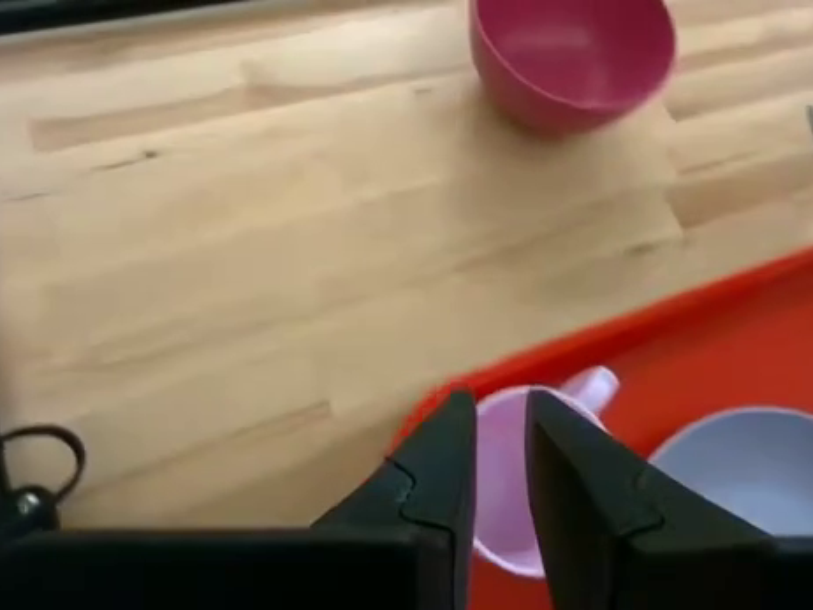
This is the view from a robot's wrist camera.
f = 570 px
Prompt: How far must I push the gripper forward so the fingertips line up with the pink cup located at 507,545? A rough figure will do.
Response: about 119 mm

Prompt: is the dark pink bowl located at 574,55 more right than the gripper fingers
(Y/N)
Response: Y

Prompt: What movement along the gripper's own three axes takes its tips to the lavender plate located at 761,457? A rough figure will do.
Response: 195 mm to the right; 161 mm down; 231 mm forward

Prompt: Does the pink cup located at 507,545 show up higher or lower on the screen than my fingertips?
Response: lower

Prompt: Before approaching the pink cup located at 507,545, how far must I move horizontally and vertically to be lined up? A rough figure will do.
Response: 14 mm to the right; 135 mm down

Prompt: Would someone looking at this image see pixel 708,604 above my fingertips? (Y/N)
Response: N

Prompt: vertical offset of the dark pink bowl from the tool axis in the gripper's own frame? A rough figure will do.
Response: 100 mm up

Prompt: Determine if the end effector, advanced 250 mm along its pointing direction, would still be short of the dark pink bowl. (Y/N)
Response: Y

